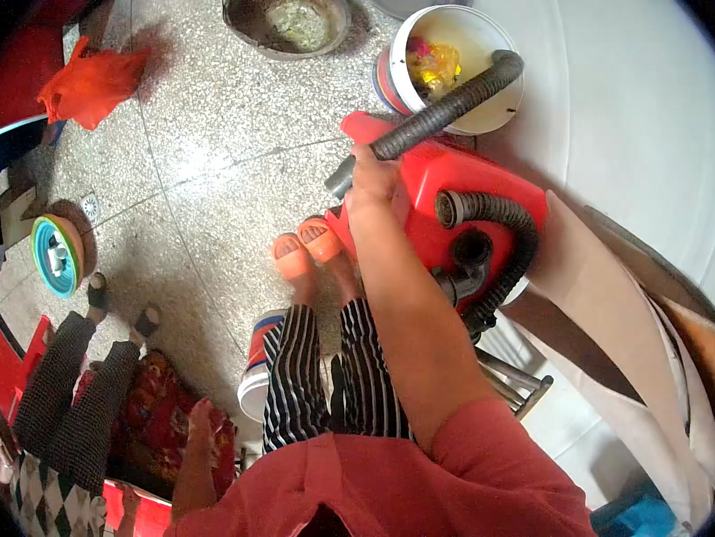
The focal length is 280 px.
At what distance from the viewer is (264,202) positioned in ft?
2.583

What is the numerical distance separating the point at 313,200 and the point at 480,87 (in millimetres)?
593

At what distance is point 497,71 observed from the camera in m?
0.309

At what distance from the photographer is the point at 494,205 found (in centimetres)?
35.0

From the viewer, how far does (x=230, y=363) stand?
3.687ft

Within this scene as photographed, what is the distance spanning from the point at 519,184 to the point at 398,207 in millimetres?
213

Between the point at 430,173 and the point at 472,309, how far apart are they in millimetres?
241

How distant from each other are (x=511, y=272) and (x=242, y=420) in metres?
1.545

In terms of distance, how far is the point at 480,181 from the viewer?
1.167ft

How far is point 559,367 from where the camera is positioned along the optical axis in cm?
39.4

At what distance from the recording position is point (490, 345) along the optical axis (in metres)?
1.028

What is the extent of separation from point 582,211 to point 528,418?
62.4 centimetres

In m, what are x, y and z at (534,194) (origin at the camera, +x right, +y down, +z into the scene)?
(0.311, -0.134, 0.400)

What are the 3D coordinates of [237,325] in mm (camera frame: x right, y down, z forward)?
(-477, 220, 1001)

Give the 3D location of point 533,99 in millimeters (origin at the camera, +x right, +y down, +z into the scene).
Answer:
(420, -415, 465)

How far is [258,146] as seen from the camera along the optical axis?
0.691 metres

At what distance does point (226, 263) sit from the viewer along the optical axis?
0.861m

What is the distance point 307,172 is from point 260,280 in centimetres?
40.8
